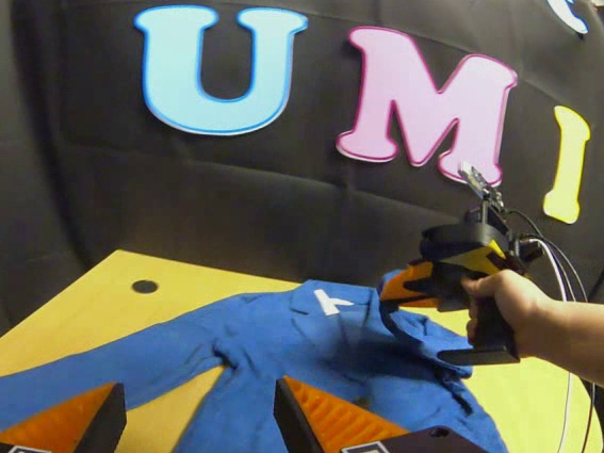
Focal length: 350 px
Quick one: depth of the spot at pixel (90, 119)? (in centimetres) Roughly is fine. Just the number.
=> 62
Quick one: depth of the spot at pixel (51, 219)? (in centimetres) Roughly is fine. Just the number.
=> 69
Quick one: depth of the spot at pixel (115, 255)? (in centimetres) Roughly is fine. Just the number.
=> 67
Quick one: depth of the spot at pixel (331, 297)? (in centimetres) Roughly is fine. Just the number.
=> 69
